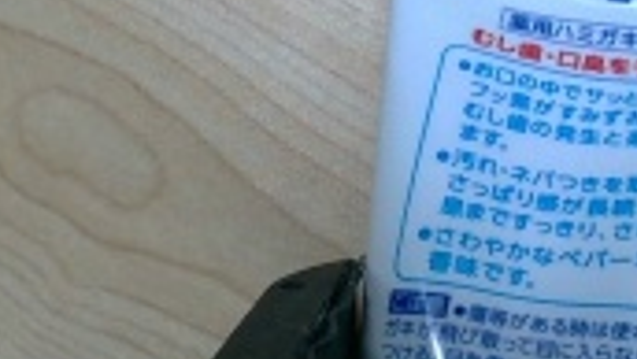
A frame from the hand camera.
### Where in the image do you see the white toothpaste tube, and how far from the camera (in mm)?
(572, 323), 83 mm

